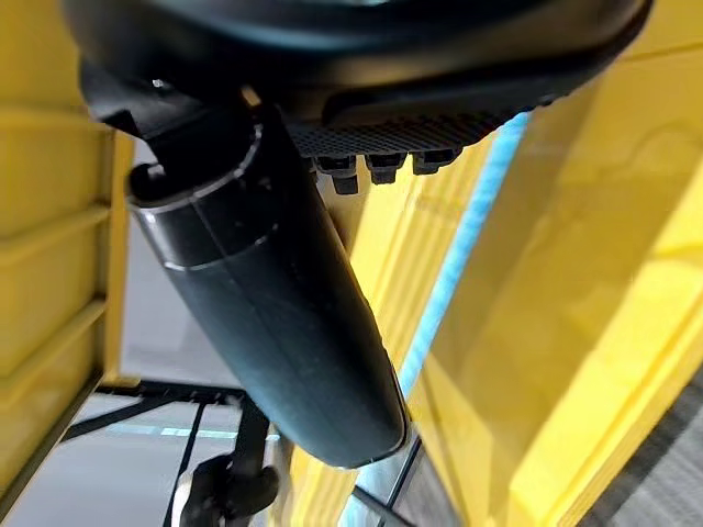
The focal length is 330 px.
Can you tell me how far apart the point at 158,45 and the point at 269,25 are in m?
0.016

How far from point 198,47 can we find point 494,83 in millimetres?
50

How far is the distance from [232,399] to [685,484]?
35.96 inches

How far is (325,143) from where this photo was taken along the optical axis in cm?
7.6

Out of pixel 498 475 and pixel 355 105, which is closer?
pixel 355 105

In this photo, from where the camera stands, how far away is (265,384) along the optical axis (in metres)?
0.075

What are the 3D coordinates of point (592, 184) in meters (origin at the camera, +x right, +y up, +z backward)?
(0.397, 0.144, -0.552)

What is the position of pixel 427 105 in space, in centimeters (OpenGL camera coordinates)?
(1.4, 3.2, -6.3)

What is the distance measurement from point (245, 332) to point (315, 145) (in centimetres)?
4.5

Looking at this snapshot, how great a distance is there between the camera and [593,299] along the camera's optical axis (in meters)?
0.530

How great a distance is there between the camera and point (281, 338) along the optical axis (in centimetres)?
6.9

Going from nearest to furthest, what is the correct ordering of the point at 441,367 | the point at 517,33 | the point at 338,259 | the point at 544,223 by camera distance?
the point at 517,33
the point at 338,259
the point at 544,223
the point at 441,367

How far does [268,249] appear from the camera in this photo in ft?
0.198

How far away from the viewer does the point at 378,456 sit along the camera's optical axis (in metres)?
0.092

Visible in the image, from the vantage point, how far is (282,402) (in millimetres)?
78

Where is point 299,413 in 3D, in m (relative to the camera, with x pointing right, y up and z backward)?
(-0.013, -0.034, -0.080)

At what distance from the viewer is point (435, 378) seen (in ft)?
2.743

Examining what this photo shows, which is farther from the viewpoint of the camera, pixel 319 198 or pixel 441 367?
pixel 441 367

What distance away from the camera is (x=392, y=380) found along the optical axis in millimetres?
91

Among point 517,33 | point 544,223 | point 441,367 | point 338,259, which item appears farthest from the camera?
point 441,367
